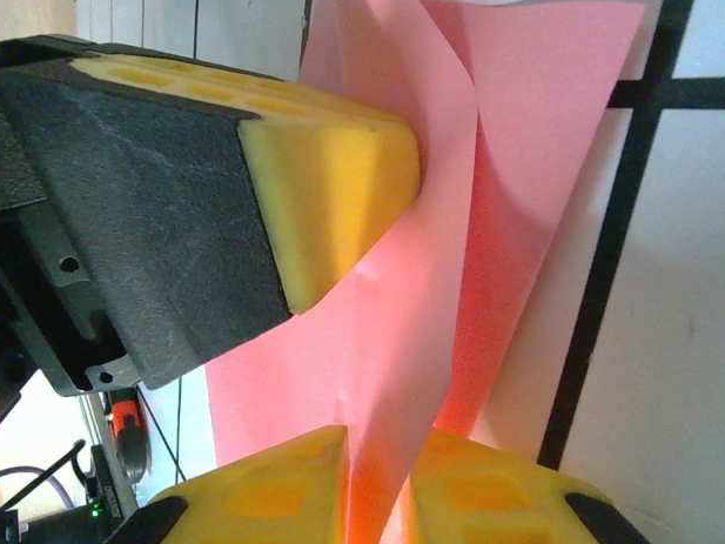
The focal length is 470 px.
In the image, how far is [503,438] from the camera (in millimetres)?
87

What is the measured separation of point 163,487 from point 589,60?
32.1 cm

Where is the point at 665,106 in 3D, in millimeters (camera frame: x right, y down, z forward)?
(42, -23, 64)

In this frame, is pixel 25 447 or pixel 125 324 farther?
pixel 25 447

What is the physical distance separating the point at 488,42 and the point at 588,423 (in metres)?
0.07

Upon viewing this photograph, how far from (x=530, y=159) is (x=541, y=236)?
0.01 metres

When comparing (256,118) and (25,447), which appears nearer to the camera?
(256,118)

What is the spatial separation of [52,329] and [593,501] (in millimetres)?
97

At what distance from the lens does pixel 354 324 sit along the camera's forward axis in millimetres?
116

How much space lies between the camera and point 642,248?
67 millimetres

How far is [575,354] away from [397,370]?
1.46 inches

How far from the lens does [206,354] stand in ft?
0.28

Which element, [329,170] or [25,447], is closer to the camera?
[329,170]

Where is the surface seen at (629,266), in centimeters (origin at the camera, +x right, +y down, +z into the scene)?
(3.9, -0.1, 6.8)

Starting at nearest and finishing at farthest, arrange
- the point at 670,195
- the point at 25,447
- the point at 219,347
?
1. the point at 670,195
2. the point at 219,347
3. the point at 25,447

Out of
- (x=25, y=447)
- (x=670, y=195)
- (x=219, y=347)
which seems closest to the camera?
(x=670, y=195)

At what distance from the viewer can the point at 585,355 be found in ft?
0.24

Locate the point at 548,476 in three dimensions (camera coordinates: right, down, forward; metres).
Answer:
(0.027, 0.030, 0.067)

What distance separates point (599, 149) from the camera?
0.07 meters

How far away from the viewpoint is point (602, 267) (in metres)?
0.07

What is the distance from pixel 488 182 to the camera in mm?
87

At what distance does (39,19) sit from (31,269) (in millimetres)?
617

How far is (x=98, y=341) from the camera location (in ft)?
0.32
